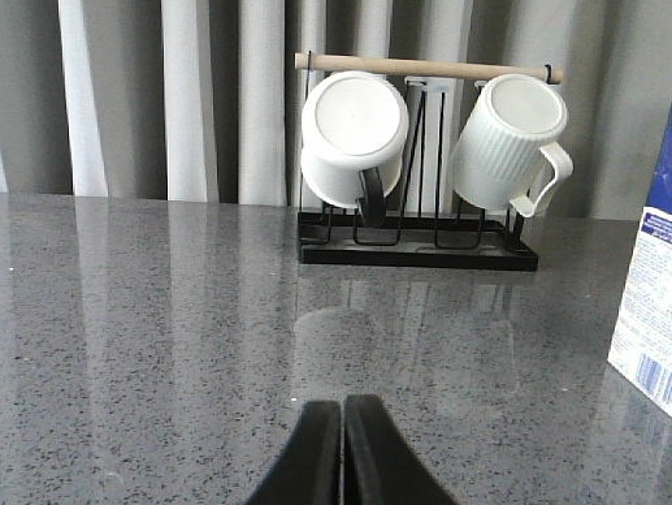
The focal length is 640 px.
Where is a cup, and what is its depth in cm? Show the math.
Pixel: (517, 119)
Edges: (487, 209), (549, 86)
Apparent span = sqrt((549 - 487)**2 + (209 - 86)**2) = 138 px
True span ~ 11.6 cm
Distance from the camera = focal length * true span / apparent span = 640 * 11.6 / 138 = 53.8 cm
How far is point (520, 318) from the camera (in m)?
0.489
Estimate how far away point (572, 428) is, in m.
0.352
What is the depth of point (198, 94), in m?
0.706
